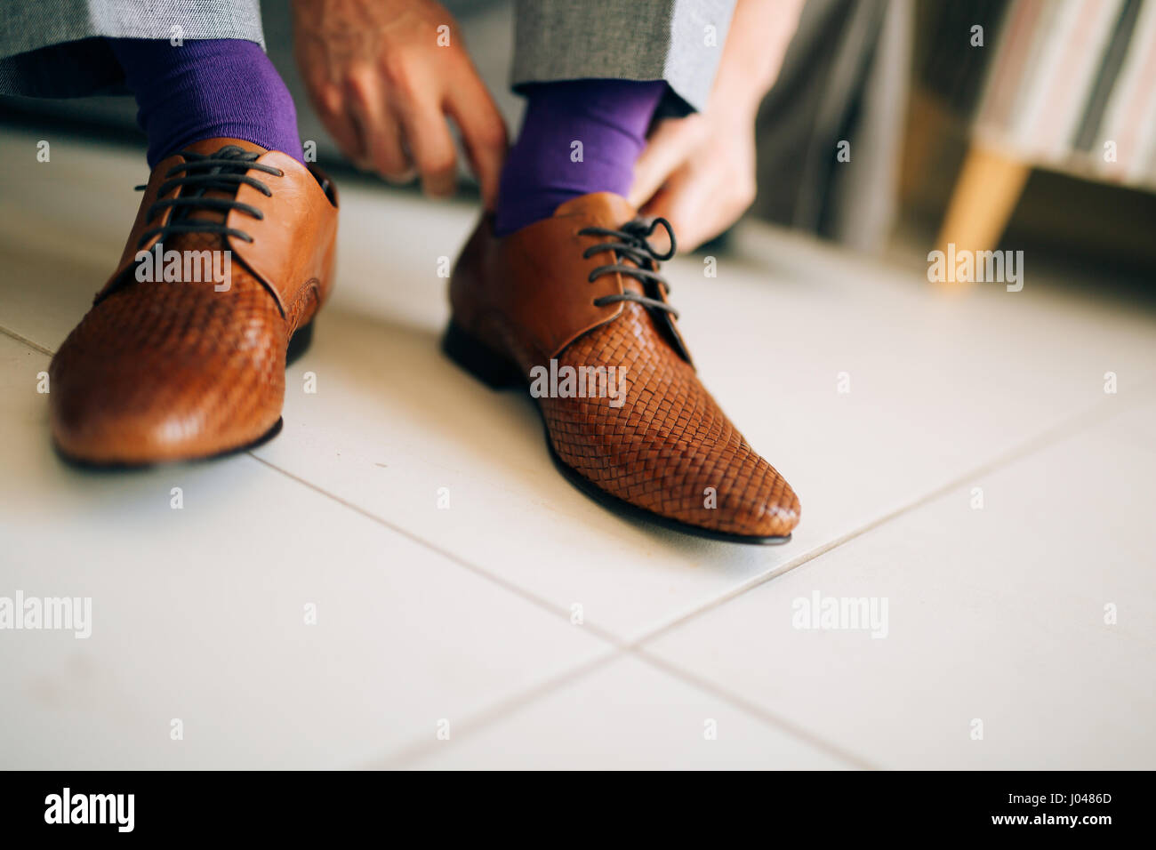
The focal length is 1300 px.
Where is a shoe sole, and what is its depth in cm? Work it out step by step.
Position in the image: (511, 380)
Edge pixels: (442, 339), (778, 543)
Size in pixels = sqrt((778 - 442)^2 + (543 - 339)^2) = 393 px
Actual size ≈ 23.4 cm
Depth = focal length * actual size / size in pixels = 1300 * 23.4 / 393 = 77.4 cm
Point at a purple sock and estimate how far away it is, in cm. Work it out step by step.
Position in the image: (207, 94)
Edge pixels: (116, 59), (295, 117)
Size in pixels = sqrt((295 - 116)^2 + (117 - 59)^2) = 188 px
Actual size ≈ 9.5 cm
Depth = focal length * actual size / size in pixels = 1300 * 9.5 / 188 = 65.7 cm
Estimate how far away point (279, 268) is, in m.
0.634
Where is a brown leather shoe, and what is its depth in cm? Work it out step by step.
Position in the image: (637, 356)
Edge pixels: (485, 218), (751, 541)
Size in pixels = sqrt((751 - 485)^2 + (541 - 218)^2) = 418 px
Actual size ≈ 21.8 cm
Depth = focal length * actual size / size in pixels = 1300 * 21.8 / 418 = 67.8 cm
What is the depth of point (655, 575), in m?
0.596
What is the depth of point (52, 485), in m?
0.573
